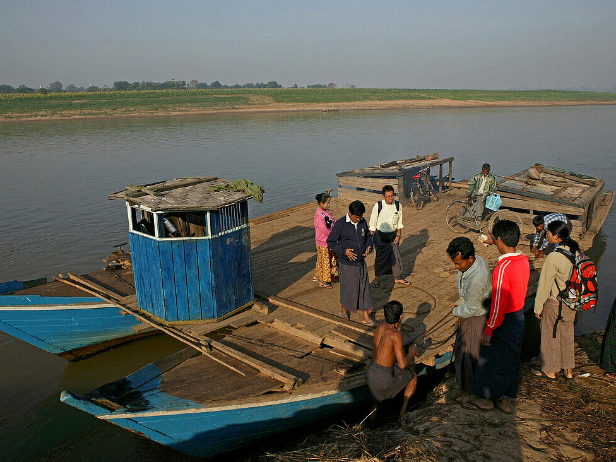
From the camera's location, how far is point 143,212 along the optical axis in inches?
240

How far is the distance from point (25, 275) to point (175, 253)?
7147mm

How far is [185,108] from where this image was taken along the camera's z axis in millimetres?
64756

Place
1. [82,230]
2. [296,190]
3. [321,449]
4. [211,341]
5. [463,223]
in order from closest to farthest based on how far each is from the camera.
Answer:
[321,449]
[211,341]
[463,223]
[82,230]
[296,190]

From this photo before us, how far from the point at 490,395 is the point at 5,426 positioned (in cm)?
611

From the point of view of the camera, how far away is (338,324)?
18.7ft

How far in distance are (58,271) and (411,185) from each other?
937 cm

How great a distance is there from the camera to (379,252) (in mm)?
7137

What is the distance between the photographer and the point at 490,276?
429cm

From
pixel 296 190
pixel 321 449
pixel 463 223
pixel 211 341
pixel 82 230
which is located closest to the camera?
pixel 321 449

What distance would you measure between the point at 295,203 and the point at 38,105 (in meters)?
59.1

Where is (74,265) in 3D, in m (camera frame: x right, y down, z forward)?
(-5.76, 0.85, 10.98)

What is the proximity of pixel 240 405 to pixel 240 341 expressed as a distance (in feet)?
3.97

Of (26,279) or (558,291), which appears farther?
(26,279)

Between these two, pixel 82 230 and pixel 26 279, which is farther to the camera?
pixel 82 230

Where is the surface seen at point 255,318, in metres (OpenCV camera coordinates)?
(-0.71, 1.17, 5.93)

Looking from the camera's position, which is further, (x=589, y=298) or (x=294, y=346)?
(x=294, y=346)

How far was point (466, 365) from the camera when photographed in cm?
456

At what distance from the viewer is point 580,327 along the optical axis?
25.3 feet

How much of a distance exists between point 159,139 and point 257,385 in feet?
113

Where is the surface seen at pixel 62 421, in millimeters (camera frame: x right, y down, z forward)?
(-3321, 2572, 6027)

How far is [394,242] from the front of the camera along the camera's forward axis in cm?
693

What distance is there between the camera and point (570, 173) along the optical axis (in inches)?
471
